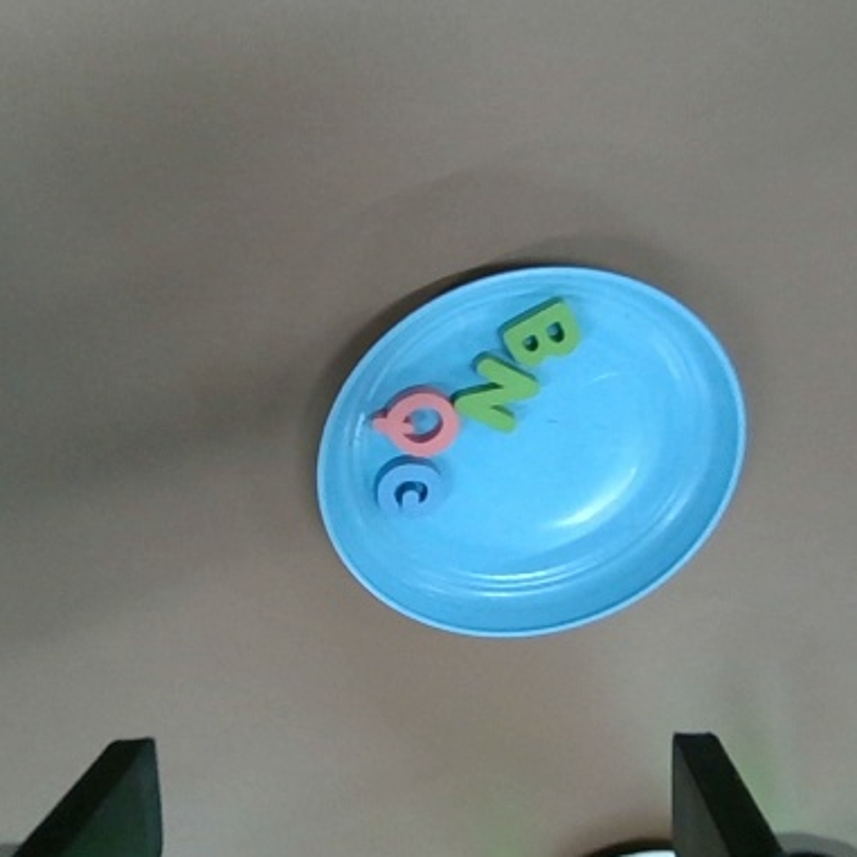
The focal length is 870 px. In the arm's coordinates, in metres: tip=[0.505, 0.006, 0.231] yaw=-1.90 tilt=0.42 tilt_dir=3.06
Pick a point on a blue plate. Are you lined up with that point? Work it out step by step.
Blue plate: at (529, 529)
Spot straight below the gripper: (378, 295)
Gap right in the image: about 0.068 m
Gap up in the image: about -0.128 m
Image right, in the arm's axes = (cos(yaw), sin(yaw)) = (cos(-1.90), sin(-1.90)) = (-0.323, -0.946)
Image up, in the arm's axes = (-sin(yaw), cos(yaw)) = (0.946, -0.323)
Move = gap right * image right + gap up * image up = 0.068 * (-0.323, -0.946) + (-0.128) * (0.946, -0.323) = (-0.143, -0.023) m
Target = tip + move = (0.505, 0.006) + (-0.143, -0.023) = (0.362, -0.017) m
Distance to move = sqrt((-0.143)^2 + (-0.023)^2) = 0.145 m
Lined up (within 0.02 m)? 0.145 >= 0.02, so no
